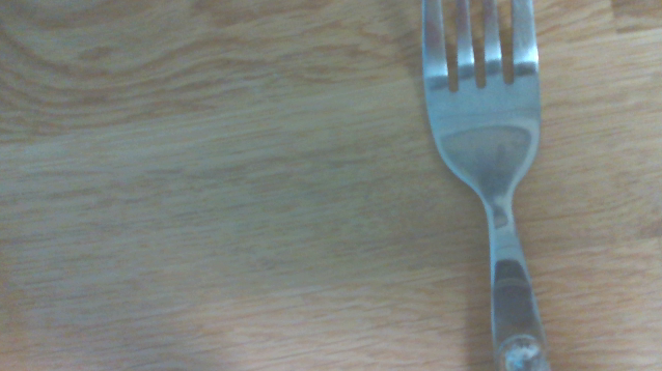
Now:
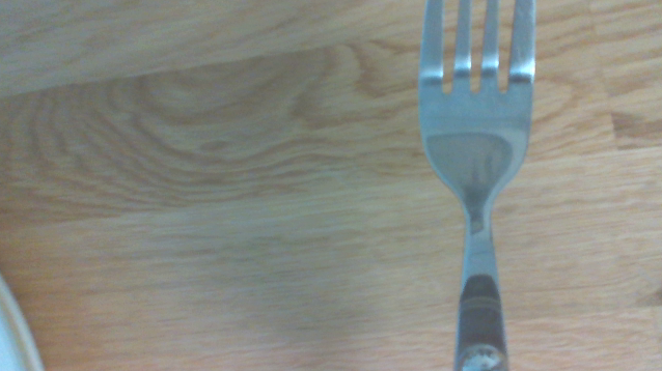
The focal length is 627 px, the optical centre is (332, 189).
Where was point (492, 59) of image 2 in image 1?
moved
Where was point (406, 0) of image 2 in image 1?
out of view
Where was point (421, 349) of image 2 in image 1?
[364, 303]
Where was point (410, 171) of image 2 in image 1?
[346, 76]
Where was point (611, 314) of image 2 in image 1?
[608, 250]
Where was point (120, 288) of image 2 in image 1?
out of view
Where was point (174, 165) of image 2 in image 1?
[47, 81]
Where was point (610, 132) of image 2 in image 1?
[607, 10]
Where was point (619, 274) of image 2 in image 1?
[619, 197]
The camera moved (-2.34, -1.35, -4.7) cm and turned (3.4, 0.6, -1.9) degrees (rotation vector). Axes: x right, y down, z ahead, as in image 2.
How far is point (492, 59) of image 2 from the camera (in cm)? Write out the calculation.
Match in image 1: it moved, so can't triangulate
Depth ~ 15.5 cm
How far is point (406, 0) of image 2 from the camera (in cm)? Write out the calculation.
Match in image 1: out of view, so can't triangulate
Depth ~ 21.7 cm
